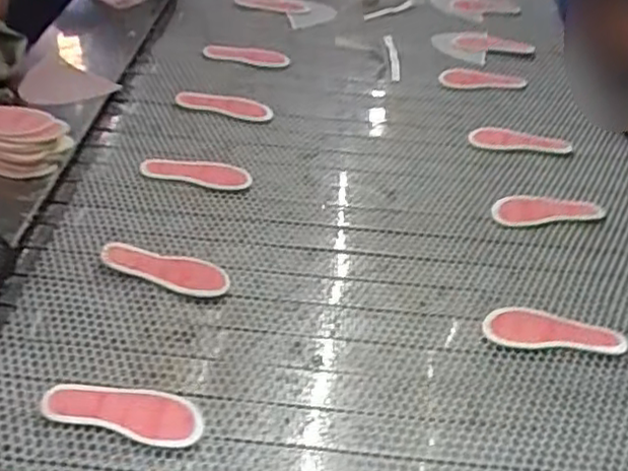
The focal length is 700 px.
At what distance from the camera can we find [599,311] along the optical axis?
3.715 feet

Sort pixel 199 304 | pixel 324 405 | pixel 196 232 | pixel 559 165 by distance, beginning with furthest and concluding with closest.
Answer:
pixel 559 165 > pixel 196 232 > pixel 199 304 > pixel 324 405

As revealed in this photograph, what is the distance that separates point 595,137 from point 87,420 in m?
1.15

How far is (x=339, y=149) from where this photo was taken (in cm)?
141.0

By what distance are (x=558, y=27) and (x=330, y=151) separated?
127.4 centimetres

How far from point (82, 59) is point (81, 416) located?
91.3cm

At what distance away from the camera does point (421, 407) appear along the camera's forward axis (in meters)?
0.99

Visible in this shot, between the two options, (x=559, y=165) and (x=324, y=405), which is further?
(x=559, y=165)

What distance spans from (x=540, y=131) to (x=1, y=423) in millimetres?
1165

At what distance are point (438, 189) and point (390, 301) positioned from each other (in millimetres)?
317

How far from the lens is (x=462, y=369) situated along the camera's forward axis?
3.425 feet

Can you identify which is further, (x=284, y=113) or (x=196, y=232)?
(x=284, y=113)

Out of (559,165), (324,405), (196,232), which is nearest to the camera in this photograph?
(324,405)

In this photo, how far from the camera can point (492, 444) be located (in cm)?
96.0

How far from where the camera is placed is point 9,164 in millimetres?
1241

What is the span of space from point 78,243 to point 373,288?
516 millimetres

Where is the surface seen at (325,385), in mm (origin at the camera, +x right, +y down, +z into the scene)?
(16, 221, 1026)

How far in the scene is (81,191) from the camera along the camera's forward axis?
126.3 centimetres

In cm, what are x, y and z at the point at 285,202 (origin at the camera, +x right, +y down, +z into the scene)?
(-5.3, -6.1, 128.5)

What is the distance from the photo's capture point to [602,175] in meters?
1.39

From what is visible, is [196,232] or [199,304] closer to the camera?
[199,304]

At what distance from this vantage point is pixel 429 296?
1152 millimetres

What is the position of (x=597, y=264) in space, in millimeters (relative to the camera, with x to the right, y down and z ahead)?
(490, 50, 1208)
